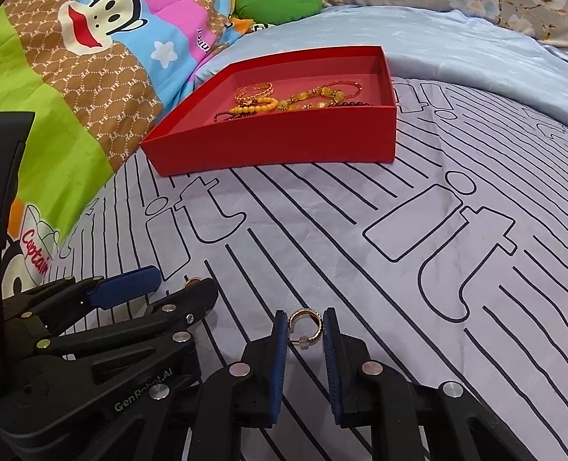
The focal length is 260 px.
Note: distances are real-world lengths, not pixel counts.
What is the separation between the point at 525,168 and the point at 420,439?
24.1 centimetres

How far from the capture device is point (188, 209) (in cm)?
21.8

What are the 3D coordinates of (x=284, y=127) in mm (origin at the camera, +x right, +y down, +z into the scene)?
(-1, -78, 190)

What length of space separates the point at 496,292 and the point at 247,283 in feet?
0.48

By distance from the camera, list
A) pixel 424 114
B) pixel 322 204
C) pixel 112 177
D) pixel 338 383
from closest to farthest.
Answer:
pixel 338 383 < pixel 322 204 < pixel 424 114 < pixel 112 177

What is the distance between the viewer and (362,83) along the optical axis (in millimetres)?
310

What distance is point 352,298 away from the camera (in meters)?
0.13

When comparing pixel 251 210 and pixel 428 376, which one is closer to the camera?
pixel 428 376

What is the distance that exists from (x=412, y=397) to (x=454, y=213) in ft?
0.43

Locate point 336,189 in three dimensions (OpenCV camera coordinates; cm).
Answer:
(3.7, -3.0, 18.7)

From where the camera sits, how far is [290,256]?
0.16 m

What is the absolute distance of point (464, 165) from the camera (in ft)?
0.57

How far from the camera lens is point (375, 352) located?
0.11m

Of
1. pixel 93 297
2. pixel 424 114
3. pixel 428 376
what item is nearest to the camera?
pixel 428 376

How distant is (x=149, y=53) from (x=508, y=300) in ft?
1.88

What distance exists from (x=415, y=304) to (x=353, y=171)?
0.11 m

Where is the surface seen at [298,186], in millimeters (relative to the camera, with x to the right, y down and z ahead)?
(11, -33, 199)

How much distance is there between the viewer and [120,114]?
326 millimetres

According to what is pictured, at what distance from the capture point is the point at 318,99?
298 millimetres

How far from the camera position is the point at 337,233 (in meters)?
0.16

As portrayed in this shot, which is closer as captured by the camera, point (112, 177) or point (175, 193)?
point (175, 193)

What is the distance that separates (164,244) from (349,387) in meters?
0.18
